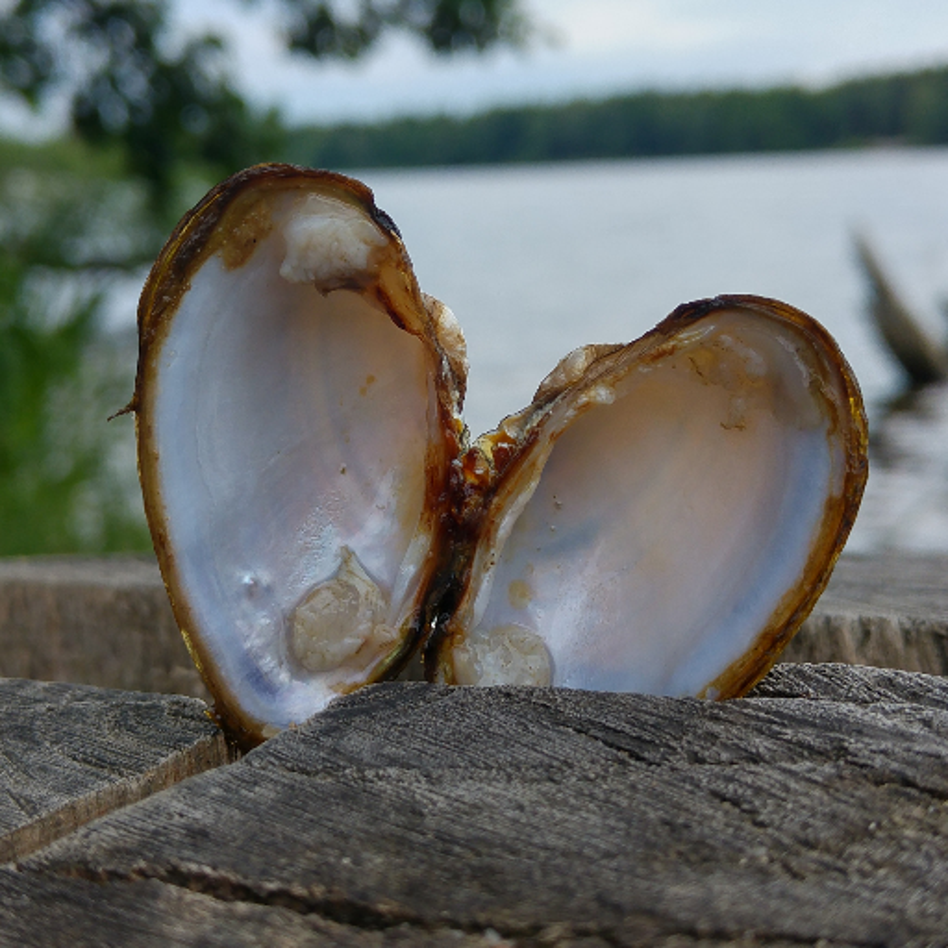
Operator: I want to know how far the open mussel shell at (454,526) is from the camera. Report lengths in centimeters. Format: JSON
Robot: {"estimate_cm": 18}
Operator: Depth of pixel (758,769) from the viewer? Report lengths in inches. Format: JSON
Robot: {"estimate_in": 6}
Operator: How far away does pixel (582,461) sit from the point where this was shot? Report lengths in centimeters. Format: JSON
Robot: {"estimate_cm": 18}
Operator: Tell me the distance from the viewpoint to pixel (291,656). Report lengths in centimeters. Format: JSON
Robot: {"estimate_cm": 17}
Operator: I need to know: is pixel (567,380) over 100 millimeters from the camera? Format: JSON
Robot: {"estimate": true}
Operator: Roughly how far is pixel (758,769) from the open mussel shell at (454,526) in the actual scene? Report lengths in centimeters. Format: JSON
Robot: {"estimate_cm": 5}
